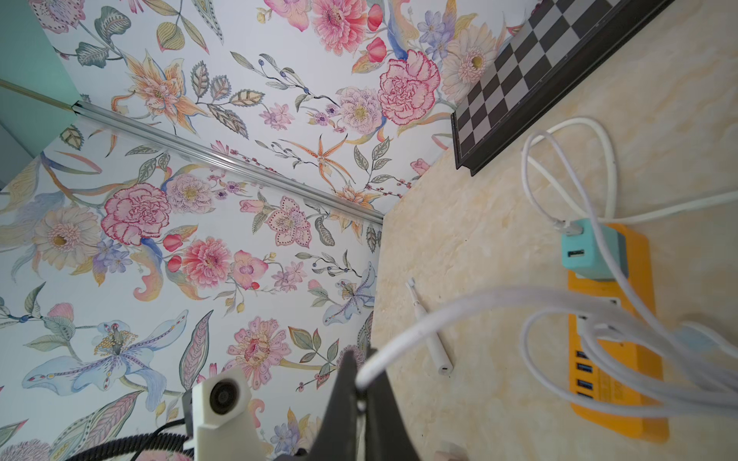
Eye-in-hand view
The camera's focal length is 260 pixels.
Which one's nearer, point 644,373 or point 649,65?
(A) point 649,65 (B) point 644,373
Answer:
B
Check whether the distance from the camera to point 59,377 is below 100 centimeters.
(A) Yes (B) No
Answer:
A
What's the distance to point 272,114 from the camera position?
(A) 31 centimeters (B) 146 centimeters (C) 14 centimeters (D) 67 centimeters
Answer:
D
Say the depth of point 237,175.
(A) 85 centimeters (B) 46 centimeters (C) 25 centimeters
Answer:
A
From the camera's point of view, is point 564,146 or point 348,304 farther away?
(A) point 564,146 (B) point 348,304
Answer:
B
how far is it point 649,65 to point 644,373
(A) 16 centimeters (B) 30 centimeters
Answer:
B
